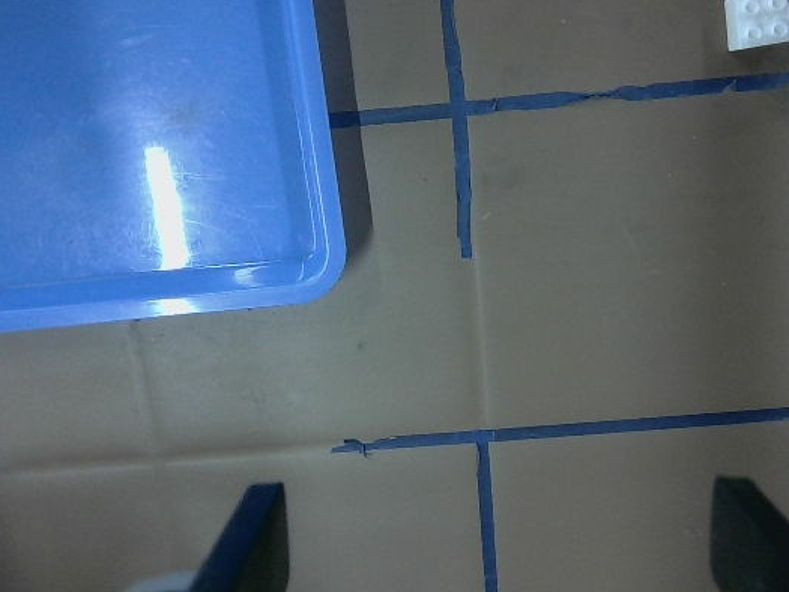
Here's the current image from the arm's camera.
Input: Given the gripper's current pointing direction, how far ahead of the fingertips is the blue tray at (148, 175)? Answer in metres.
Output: The blue tray at (148, 175) is 0.32 m ahead.
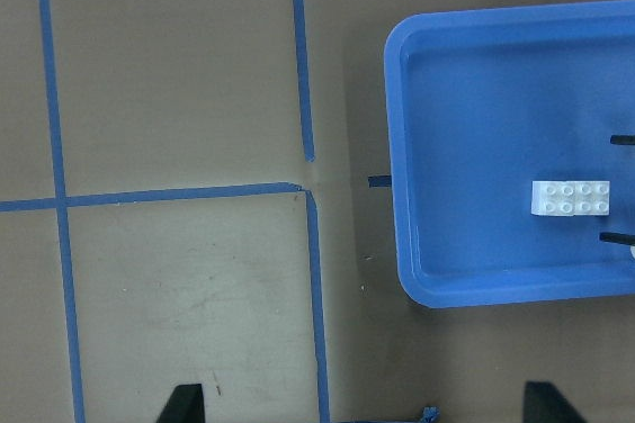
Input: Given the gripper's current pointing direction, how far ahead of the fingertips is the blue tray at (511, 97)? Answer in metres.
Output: The blue tray at (511, 97) is 0.35 m ahead.
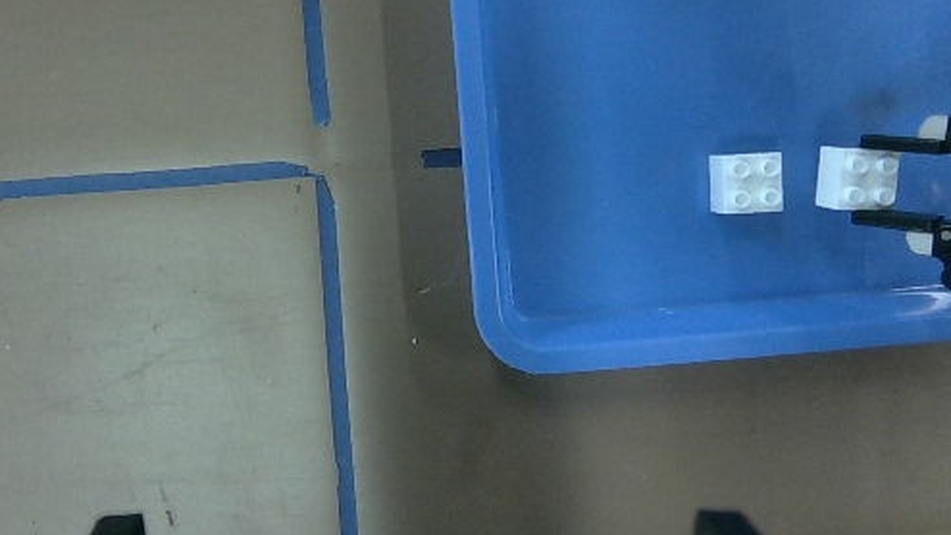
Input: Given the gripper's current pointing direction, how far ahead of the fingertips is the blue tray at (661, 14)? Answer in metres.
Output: The blue tray at (661, 14) is 0.35 m ahead.
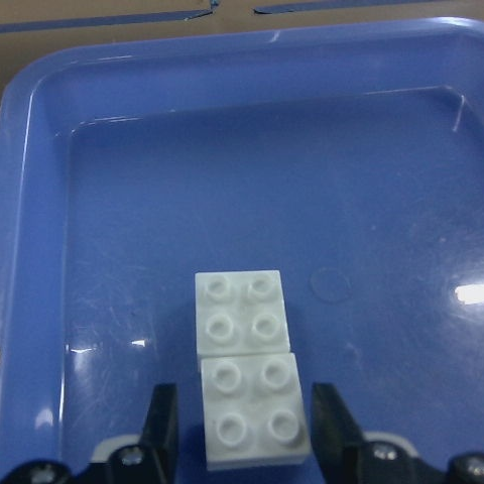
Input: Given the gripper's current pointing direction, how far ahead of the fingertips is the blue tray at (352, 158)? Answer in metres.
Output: The blue tray at (352, 158) is 0.08 m ahead.
